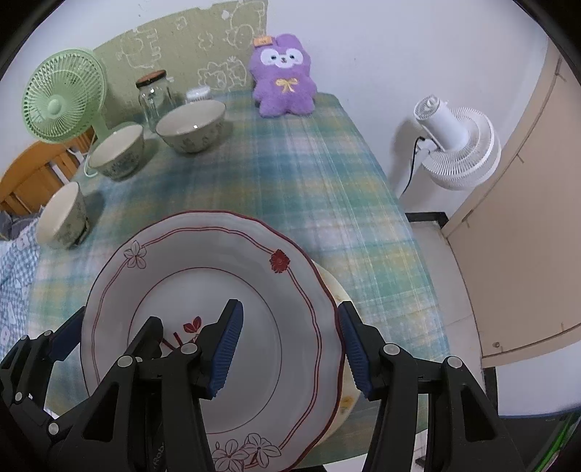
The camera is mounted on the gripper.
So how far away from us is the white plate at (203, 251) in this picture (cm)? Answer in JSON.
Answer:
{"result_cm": 14.1}
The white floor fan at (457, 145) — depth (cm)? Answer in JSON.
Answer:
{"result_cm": 43.1}
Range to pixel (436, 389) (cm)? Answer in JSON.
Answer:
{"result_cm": 5.7}
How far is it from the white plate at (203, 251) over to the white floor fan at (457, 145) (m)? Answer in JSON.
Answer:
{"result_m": 0.657}
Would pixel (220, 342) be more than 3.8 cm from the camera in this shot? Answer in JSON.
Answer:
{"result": true}
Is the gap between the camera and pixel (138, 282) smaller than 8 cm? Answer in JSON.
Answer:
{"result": false}
